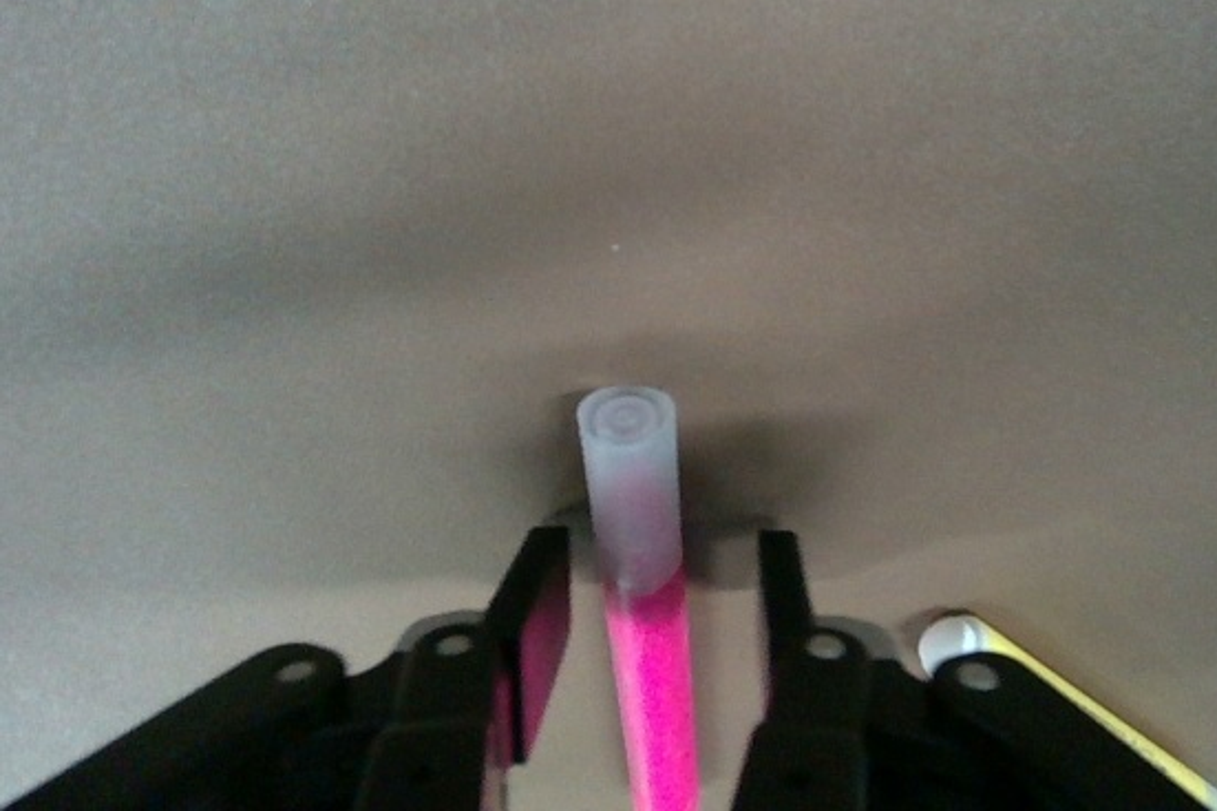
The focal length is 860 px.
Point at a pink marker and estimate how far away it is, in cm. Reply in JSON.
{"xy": [626, 423], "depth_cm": 13.6}
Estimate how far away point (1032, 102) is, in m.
0.113
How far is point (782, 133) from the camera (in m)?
0.115
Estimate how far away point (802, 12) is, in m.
0.106
